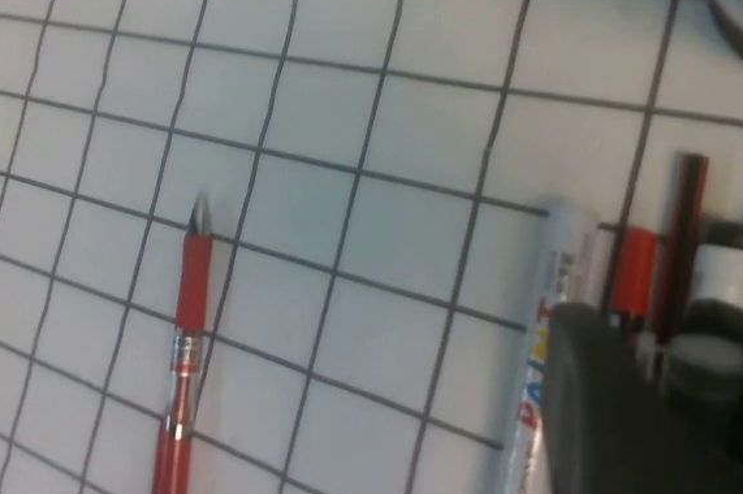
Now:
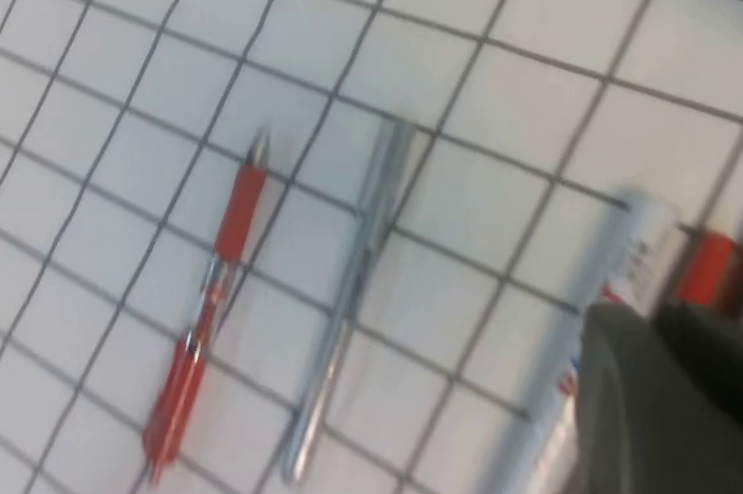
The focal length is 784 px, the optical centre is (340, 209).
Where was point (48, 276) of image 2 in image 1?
[36, 373]
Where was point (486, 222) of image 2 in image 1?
[421, 253]
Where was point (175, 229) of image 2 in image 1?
[140, 308]
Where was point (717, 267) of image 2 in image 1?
[643, 263]
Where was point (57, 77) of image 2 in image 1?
[11, 176]
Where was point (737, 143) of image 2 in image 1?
[641, 132]
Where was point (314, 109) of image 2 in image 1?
[244, 167]
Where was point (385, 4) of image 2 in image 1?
[289, 53]
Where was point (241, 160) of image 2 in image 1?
[186, 229]
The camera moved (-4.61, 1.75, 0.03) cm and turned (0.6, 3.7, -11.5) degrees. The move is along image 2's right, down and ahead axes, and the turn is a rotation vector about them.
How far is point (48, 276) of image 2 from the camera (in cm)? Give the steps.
In image 1: (36, 373)
Lens distortion: small
With the camera's turn undone = (36, 373) rotated by (-0.6, -3.7, 11.5) degrees = (-53, 315)
Disparity in x = -53 - 48 = -101 px
Pixels from centre = -53 - 340 = -393 px
Depth = (focal length * move right - pixels from centre * move ahead) / disparity = (784 * (-4.61) - (-393) * 0.03) / (-101) = (-3614.24 - (-11.79)) / (-101) = -3602.45 / (-101) = 35.7 cm
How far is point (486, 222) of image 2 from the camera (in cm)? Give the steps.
In image 1: (421, 253)
Lens distortion: small
With the camera's turn undone = (421, 253) rotated by (-0.6, -3.7, 11.5) degrees = (359, 271)
Disparity in x = 359 - 486 = -127 px
Pixels from centre = 359 - 340 = 19 px
Depth = (focal length * move right - pixels from centre * move ahead) / disparity = (784 * (-4.61) - 19 * 0.03) / (-127) = (-3614.24 - 0.57) / (-127) = -3614.81 / (-127) = 28.5 cm
